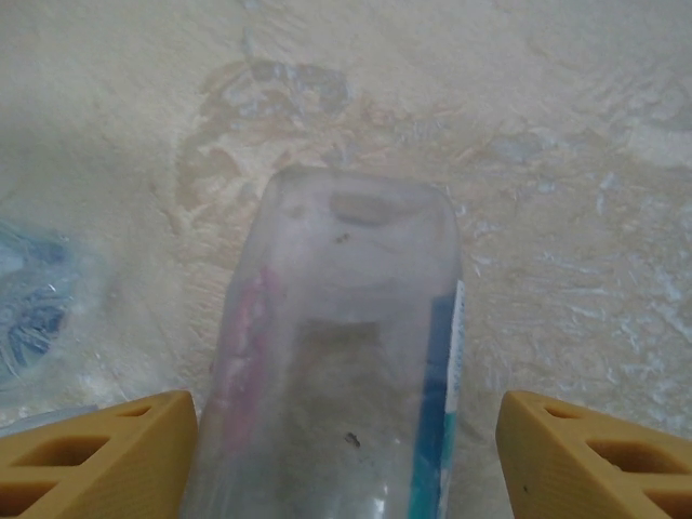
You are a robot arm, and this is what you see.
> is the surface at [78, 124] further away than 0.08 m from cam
yes
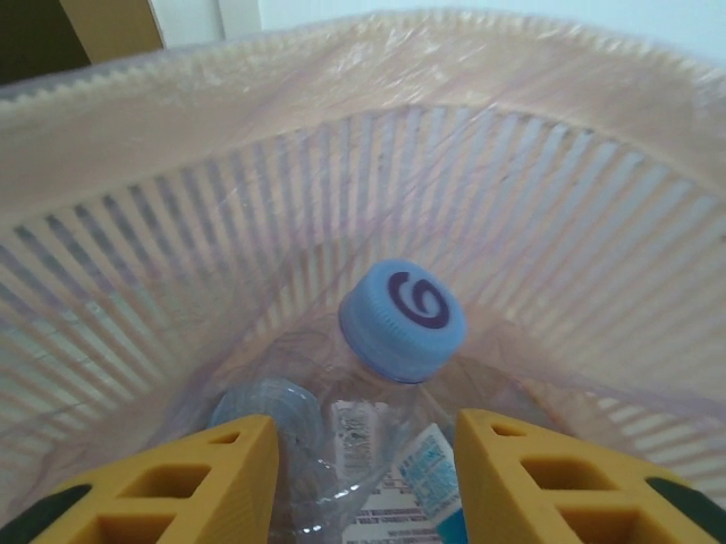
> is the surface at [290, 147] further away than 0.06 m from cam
yes
